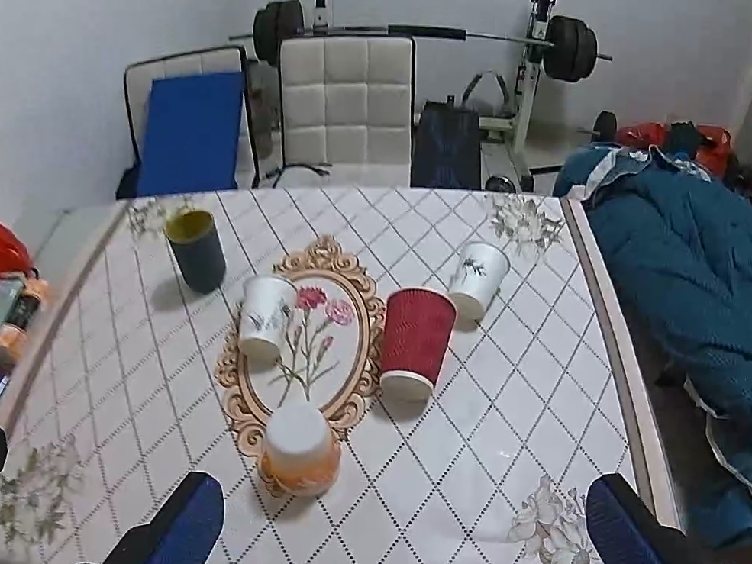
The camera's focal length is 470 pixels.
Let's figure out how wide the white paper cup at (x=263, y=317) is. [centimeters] 6.1 centimeters
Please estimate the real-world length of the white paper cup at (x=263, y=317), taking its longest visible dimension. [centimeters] 11.4 centimeters
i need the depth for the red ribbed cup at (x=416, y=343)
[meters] 0.526 meters
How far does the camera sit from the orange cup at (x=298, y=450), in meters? 0.417 meters
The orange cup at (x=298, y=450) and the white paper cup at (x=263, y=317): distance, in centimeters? 20.1 centimeters
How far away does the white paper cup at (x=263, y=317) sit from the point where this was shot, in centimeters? 55.2 centimeters
